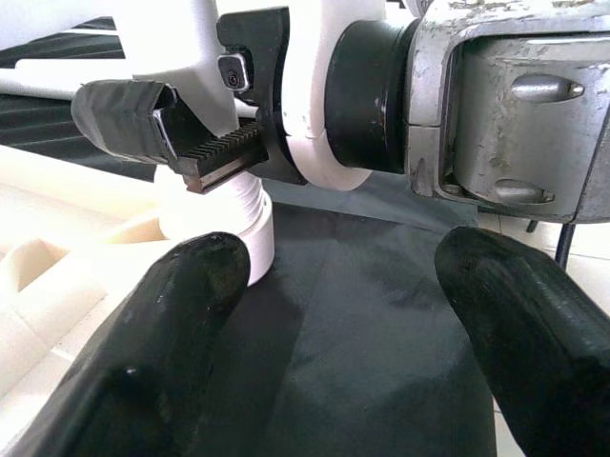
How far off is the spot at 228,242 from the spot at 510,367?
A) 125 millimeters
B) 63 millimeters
B) 63 millimeters
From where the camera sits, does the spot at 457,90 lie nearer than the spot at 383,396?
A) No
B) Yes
B) Yes
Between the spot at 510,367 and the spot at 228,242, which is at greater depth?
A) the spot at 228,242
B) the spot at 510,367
A) the spot at 228,242
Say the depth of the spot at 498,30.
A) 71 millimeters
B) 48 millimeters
A) 71 millimeters
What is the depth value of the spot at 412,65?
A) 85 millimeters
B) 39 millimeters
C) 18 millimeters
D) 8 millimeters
A) 85 millimeters
